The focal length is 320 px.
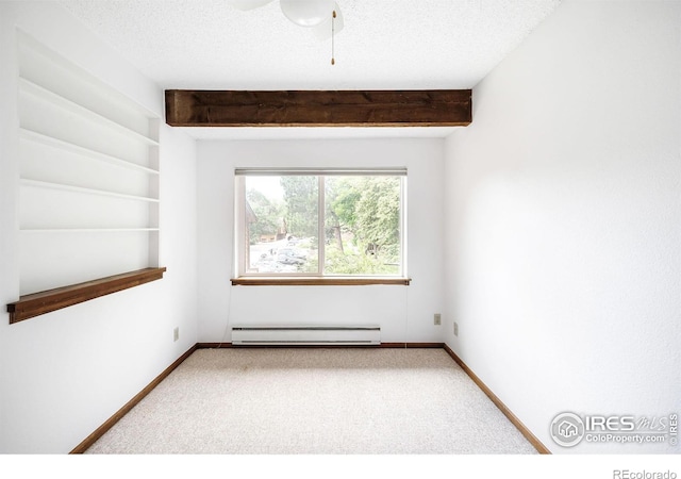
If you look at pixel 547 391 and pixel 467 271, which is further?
pixel 467 271

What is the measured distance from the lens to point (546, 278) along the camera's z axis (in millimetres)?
1771

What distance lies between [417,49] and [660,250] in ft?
5.62

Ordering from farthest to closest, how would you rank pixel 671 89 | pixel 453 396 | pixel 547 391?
pixel 453 396, pixel 547 391, pixel 671 89

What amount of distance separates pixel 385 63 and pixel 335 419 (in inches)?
98.6

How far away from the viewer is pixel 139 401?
91.6 inches

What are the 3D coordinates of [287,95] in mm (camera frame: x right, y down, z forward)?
(-452, -1238, 2709)

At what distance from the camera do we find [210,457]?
0.52 m

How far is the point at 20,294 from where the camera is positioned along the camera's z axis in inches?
60.7

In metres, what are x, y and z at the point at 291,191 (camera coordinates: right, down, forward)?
(-0.54, -0.53, 3.46)

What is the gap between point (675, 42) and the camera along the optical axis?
1127 mm

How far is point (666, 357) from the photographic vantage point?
1.17 m

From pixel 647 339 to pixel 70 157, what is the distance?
2.95 meters

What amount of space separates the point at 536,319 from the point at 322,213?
2229 millimetres

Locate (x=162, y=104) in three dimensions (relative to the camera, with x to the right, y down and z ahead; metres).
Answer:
(-1.50, -1.13, 2.65)

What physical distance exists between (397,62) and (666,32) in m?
1.43

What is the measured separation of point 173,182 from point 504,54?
2.81m

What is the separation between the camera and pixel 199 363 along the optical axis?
117 inches

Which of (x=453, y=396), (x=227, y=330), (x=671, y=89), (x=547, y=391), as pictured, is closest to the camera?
(x=671, y=89)

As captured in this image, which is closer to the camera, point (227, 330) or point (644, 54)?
point (644, 54)

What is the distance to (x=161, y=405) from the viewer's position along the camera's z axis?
2293 millimetres

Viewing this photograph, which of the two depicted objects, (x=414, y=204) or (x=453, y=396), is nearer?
(x=453, y=396)

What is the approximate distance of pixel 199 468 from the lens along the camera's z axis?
517 mm
